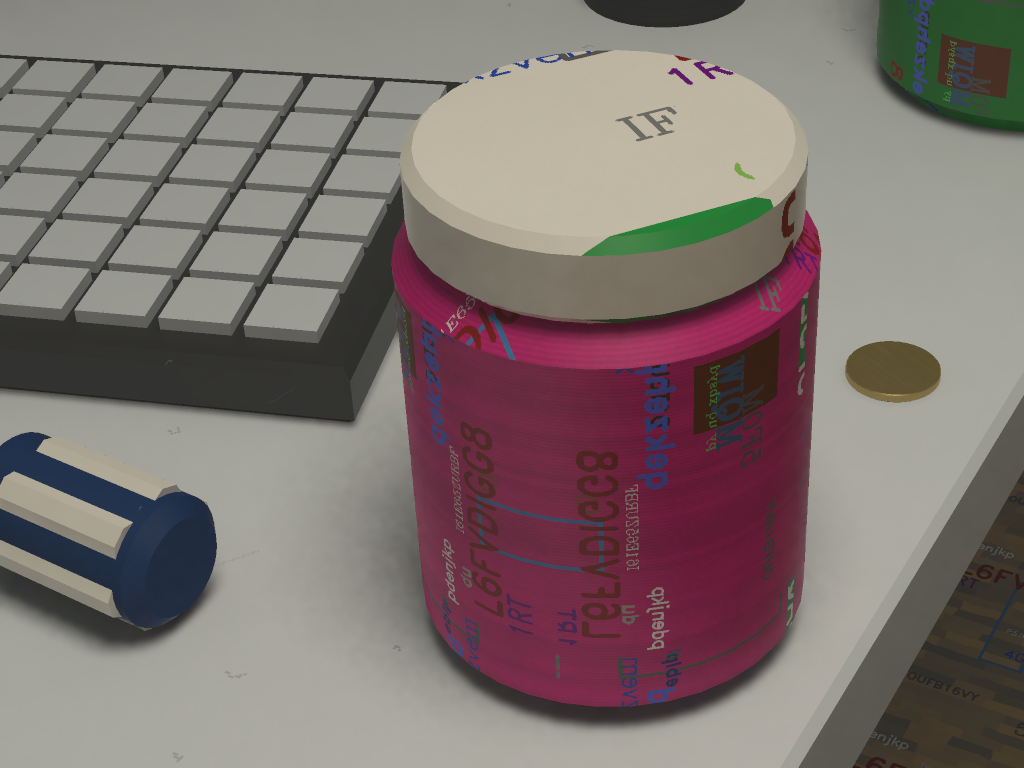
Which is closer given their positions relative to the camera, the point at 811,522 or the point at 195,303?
the point at 811,522

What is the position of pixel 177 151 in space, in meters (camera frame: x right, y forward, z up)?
(-0.081, 0.475, 0.056)

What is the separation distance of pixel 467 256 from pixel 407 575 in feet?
0.317

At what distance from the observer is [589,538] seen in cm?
31.0

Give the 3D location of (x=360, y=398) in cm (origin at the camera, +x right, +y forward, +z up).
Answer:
(-3.2, 41.0, -0.3)

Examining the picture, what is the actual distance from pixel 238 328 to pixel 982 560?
128.6 cm

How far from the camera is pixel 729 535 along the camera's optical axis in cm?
31.6

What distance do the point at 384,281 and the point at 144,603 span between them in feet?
0.350

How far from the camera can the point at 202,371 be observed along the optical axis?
1.338 ft

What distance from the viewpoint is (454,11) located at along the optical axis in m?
0.569

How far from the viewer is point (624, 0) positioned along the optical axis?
21.72 inches

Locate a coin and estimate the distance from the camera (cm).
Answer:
(893,371), 41.2 cm

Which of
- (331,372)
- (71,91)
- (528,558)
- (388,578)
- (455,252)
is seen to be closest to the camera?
(455,252)

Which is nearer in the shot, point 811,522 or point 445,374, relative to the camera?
point 445,374

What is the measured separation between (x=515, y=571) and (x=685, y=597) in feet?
0.092

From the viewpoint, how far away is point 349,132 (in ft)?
1.581

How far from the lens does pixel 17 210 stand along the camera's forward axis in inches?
17.89

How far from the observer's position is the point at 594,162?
0.984 ft
